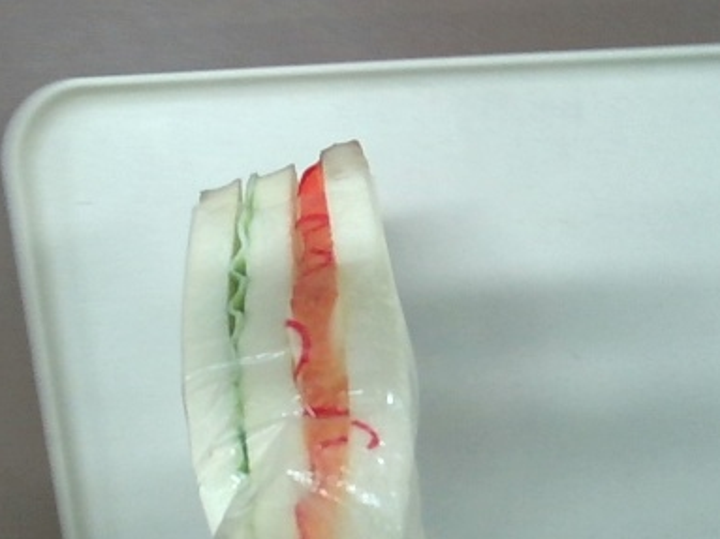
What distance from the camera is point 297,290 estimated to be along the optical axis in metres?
0.160

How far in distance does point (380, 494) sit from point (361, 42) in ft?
0.719

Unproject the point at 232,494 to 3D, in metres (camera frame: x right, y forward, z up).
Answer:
(-0.024, 0.136, -0.043)

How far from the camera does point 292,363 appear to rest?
0.484ft

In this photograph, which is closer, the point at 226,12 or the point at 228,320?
the point at 228,320

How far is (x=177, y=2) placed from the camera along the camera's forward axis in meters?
0.301

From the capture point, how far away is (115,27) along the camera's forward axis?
30.2 centimetres

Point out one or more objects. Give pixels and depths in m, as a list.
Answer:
- sandwich (297, 442): 0.136 m

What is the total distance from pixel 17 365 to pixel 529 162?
0.781ft

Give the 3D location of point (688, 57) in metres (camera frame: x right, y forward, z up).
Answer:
(0.135, 0.307, 0.086)

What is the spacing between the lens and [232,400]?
0.147 meters

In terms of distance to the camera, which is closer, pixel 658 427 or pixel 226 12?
pixel 226 12

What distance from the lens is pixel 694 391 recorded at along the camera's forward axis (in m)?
0.326

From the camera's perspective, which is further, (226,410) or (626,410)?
(626,410)

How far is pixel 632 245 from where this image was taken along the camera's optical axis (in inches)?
12.46

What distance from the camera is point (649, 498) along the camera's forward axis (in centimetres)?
33.2

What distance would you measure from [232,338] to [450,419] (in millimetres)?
188

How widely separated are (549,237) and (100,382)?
0.205 metres
